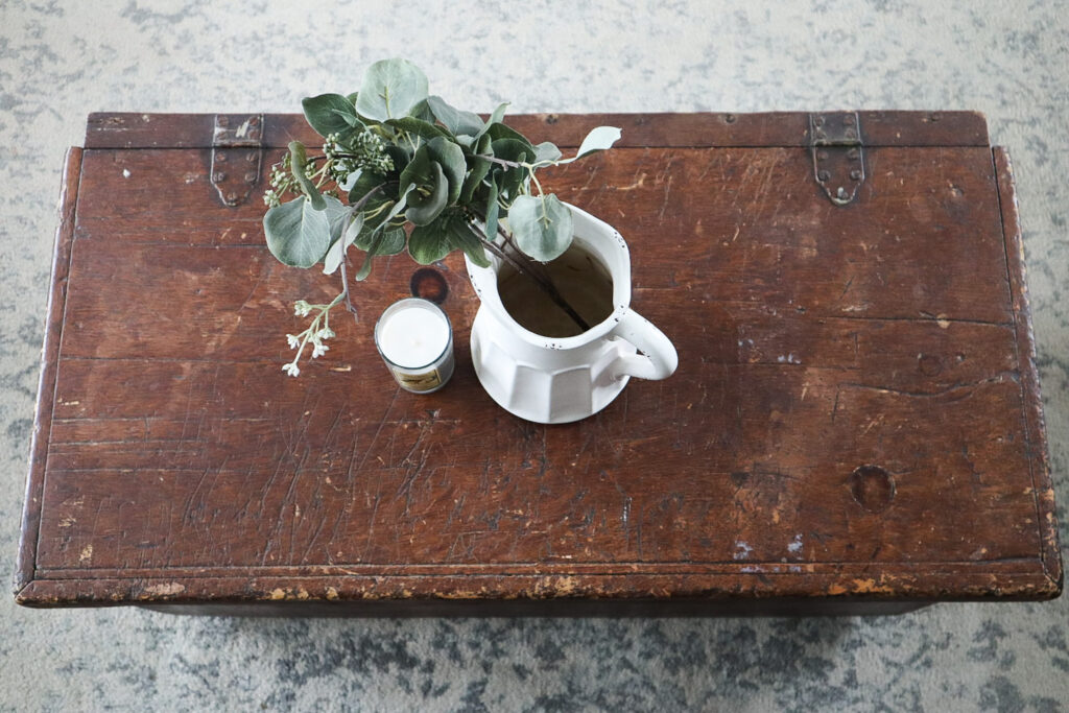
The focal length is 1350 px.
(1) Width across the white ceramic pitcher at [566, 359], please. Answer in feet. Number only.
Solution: 0.5
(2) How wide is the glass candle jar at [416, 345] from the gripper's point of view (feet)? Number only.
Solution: 0.2
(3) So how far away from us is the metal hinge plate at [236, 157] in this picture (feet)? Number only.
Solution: 4.3
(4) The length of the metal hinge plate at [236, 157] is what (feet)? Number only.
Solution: 0.3
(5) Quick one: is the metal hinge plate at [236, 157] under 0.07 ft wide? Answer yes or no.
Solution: No
